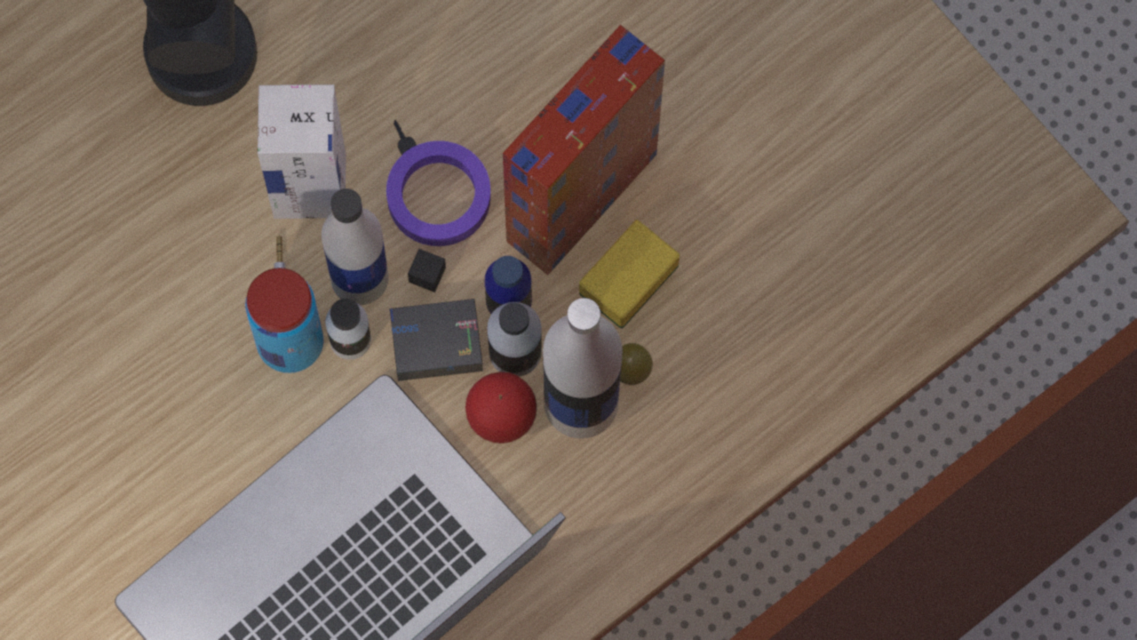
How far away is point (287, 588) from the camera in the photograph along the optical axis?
3218mm

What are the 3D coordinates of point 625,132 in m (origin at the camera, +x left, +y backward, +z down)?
(-0.056, -3.187, -0.184)

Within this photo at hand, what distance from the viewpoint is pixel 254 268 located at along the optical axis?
3.33 metres

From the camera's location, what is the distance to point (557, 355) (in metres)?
3.09

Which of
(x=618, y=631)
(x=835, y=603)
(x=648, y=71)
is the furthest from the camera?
(x=618, y=631)

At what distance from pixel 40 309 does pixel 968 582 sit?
39.48 inches

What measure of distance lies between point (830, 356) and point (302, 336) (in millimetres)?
542

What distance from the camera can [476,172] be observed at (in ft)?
10.95

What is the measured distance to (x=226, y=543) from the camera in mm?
3232

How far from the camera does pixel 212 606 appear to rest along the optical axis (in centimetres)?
321.3

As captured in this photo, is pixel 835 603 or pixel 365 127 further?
pixel 365 127

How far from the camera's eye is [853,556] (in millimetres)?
2675

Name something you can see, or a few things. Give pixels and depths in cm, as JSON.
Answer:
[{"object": "bottle", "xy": [582, 372], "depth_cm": 308.4}]

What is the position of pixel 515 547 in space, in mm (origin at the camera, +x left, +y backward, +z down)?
(53, -3233, 227)

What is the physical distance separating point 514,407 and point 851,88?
0.51 meters

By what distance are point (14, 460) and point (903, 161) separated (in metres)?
0.96

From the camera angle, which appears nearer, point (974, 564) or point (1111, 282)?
point (974, 564)

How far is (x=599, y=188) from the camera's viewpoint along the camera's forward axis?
3.26 meters
